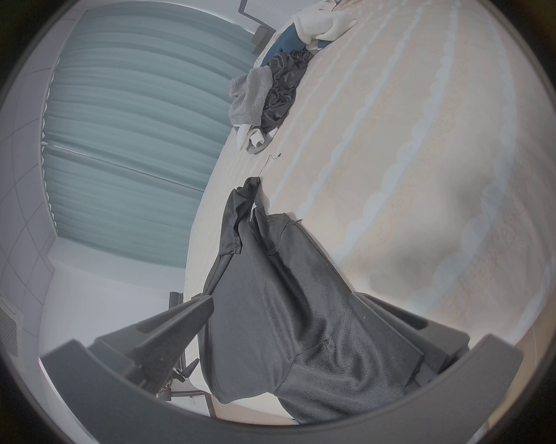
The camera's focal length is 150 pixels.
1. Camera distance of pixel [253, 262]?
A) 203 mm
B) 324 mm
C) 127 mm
A
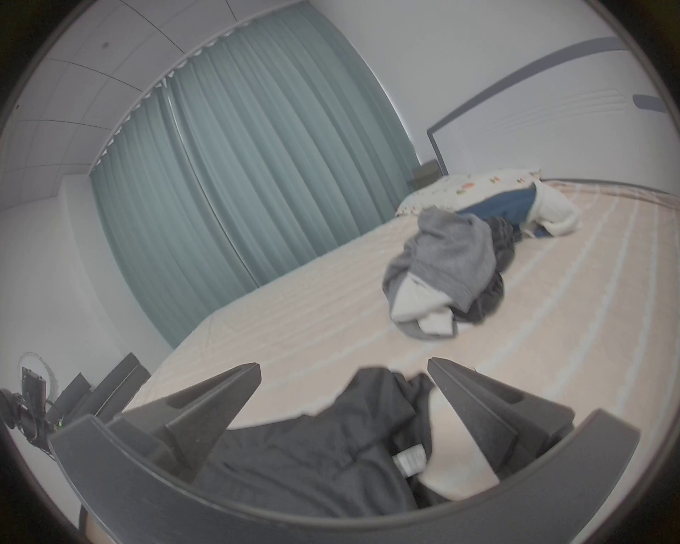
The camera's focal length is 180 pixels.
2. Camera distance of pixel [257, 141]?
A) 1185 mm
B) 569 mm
A
